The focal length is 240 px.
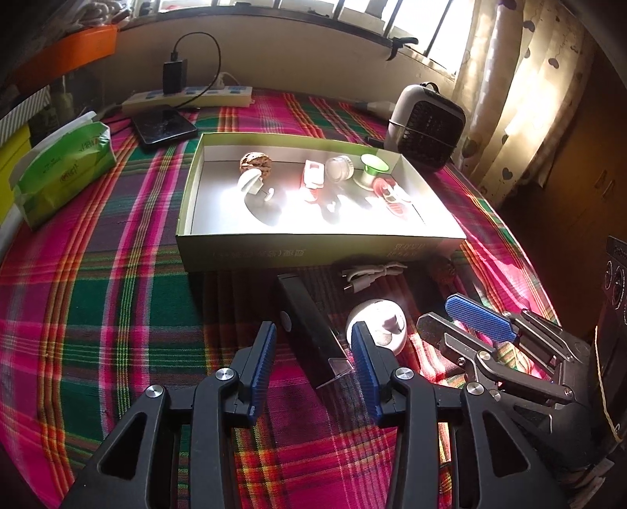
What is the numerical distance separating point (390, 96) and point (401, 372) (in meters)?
0.692

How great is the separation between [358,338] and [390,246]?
3.60 inches

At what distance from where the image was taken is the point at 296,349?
0.434ft

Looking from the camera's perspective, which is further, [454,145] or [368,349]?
[454,145]

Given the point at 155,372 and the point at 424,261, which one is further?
the point at 424,261

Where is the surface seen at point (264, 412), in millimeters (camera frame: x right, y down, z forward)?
(-27, 80, 113)

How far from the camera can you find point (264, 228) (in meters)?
0.187

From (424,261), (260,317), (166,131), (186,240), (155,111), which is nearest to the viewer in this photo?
(186,240)

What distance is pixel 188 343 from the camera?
0.124 metres

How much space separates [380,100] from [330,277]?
601mm

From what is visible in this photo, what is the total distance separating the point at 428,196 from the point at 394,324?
0.171 metres

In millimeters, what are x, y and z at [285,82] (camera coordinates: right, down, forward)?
(-66, -435, 450)

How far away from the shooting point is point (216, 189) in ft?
0.659

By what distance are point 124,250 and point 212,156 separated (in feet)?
0.443

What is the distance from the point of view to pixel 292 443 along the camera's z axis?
10.5cm

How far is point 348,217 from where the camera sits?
0.222m

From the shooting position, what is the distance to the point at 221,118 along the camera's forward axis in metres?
0.299

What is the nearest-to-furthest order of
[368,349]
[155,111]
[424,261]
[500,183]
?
1. [368,349]
2. [424,261]
3. [155,111]
4. [500,183]

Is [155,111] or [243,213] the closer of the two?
[243,213]

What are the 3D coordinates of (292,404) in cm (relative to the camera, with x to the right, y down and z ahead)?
(-1.2, 7.8, 12.0)

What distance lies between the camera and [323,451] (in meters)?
0.106

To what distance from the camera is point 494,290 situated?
8.84 inches
